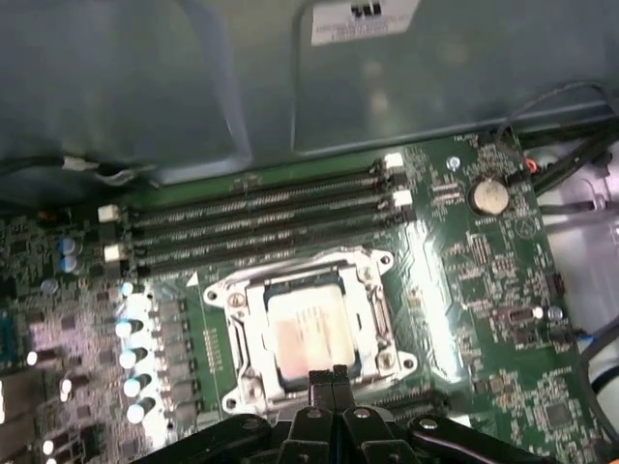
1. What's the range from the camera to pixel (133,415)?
approximately 18 cm
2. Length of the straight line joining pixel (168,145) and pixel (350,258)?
approximately 11 cm
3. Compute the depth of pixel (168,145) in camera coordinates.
approximately 17 cm
